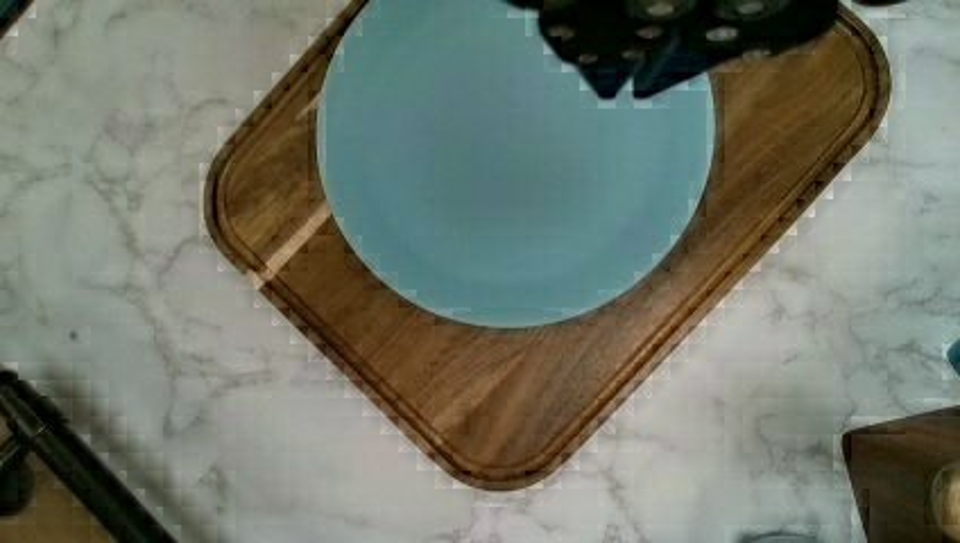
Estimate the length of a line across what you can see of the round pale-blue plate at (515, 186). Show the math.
Physical size ~ 24.6 cm
Edges: (321, 102), (677, 235)
Size in pixels = sqrt((677 - 321)**2 + (235 - 102)**2) = 380 px
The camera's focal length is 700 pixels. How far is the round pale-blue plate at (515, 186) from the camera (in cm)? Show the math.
Distance = focal length * physical size / size in pixels = 700 * 24.6 / 380 = 45.3 cm
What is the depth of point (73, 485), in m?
0.405
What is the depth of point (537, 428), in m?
0.455
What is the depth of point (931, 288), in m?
0.444
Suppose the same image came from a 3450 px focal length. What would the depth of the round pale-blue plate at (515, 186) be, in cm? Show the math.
Distance = focal length * physical size / size in pixels = 3450 * 24.6 / 380 = 223.3 cm
